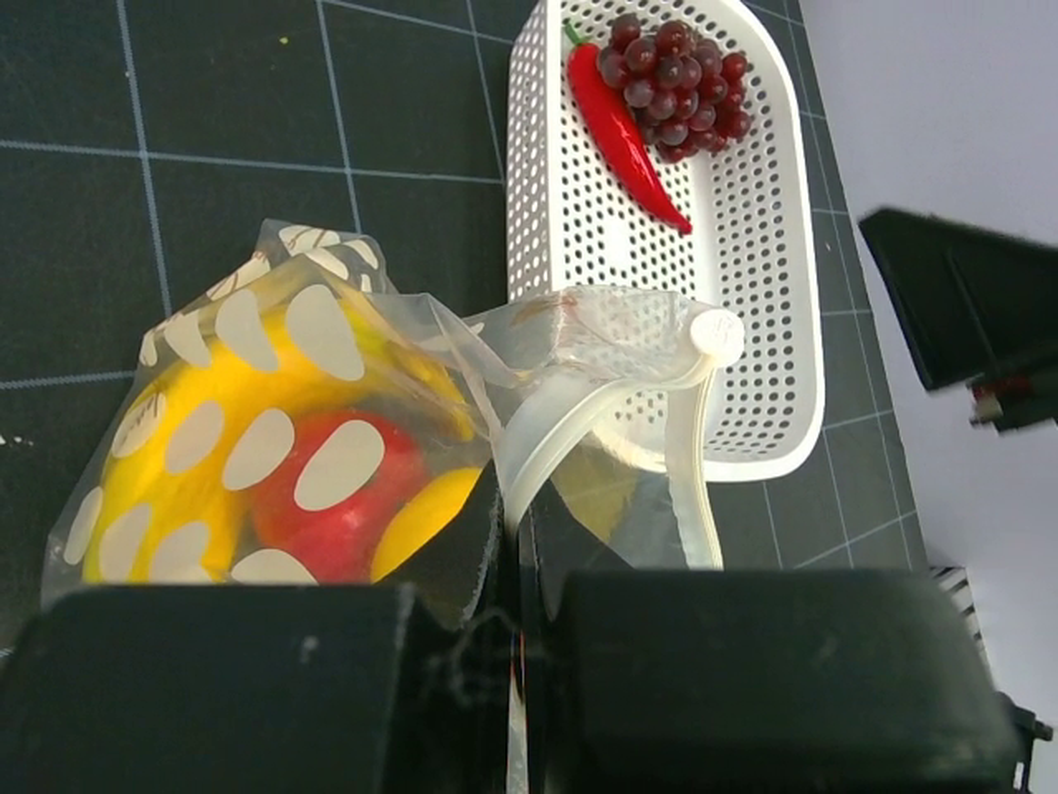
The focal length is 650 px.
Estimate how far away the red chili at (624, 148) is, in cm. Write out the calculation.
True span ~ 13.7 cm
Edge pixels: (573, 50), (662, 221)
Span in the image = sqrt((662 - 573)**2 + (221 - 50)**2) = 193 px
Distance = focal length * true span / span in the image = 650 * 13.7 / 193 = 46.1 cm
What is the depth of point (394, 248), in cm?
38.3
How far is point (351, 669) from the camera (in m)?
0.032
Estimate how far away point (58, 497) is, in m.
0.274
